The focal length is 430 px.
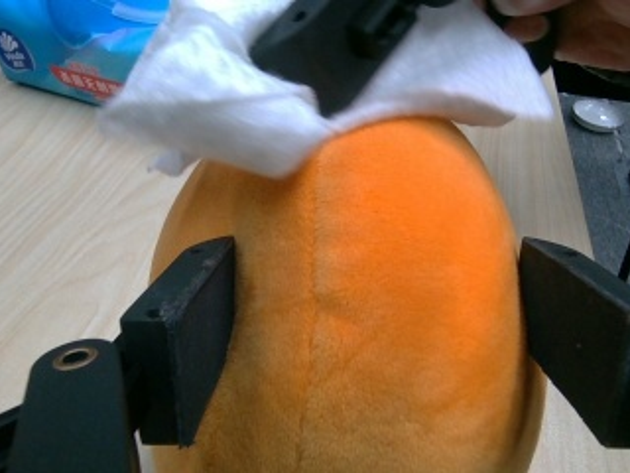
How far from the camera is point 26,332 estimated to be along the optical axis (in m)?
0.191

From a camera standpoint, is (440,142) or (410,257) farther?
(440,142)

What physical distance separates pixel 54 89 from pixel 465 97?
1.006 feet

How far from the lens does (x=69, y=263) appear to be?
0.708 ft

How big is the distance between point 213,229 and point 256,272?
0.018 metres

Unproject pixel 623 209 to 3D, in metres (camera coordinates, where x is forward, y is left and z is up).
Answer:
(1.138, -0.860, 0.074)

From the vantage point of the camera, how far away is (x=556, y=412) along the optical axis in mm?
163

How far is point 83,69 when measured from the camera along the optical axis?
27.5 cm

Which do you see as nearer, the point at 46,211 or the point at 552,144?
the point at 46,211

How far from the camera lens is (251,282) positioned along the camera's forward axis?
8.4 cm

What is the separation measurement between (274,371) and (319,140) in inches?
1.77

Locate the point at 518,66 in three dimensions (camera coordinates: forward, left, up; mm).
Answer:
(100, -49, 41)

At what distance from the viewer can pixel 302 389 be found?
72 mm

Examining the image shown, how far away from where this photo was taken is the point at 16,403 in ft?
0.561

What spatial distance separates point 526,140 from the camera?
28.3cm

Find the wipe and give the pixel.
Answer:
(217, 97)

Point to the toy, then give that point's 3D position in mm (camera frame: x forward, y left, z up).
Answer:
(355, 326), at (73, -7, -15)

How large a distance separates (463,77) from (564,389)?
6.8cm
